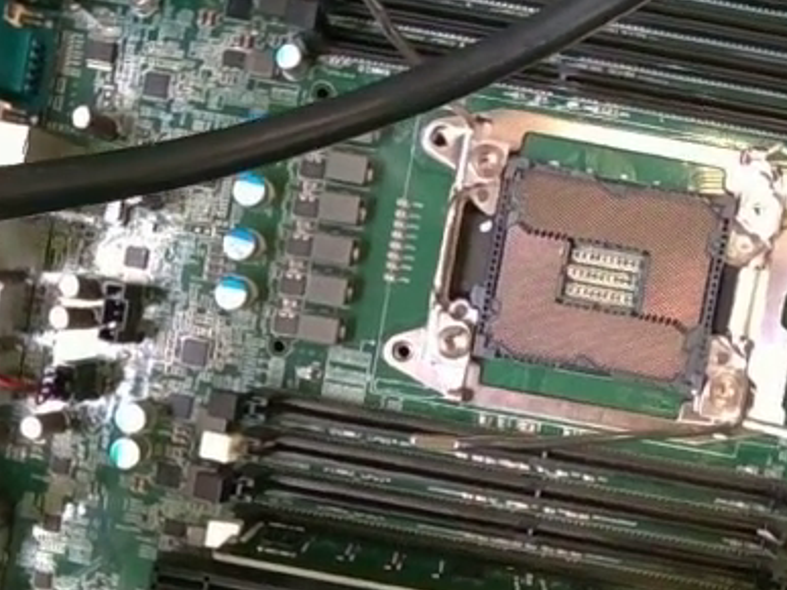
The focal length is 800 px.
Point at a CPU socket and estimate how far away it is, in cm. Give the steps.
Pixel: (580, 273)
Endpoints: (441, 248), (782, 308)
Size in the image = √((782 − 441)² + (308 − 248)²) = 346 px
Actual size ≈ 8.6 cm
Depth = focal length × actual size / size in the image = 800 × 8.6 / 346 = 19.9 cm
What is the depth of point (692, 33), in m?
0.204
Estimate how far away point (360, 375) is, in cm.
21.1
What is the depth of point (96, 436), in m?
0.213
